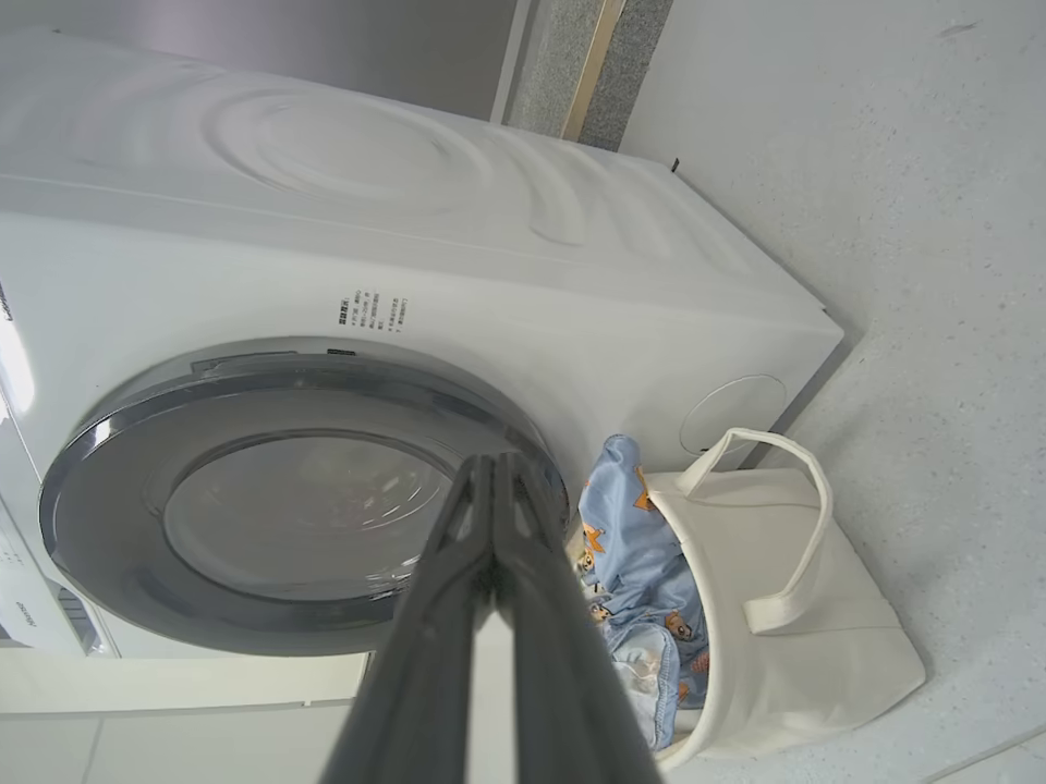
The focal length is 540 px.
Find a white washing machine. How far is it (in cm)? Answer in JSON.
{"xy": [205, 292], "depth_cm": 36.8}
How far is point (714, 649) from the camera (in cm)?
37.4
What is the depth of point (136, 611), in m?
0.568
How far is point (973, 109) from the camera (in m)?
0.428
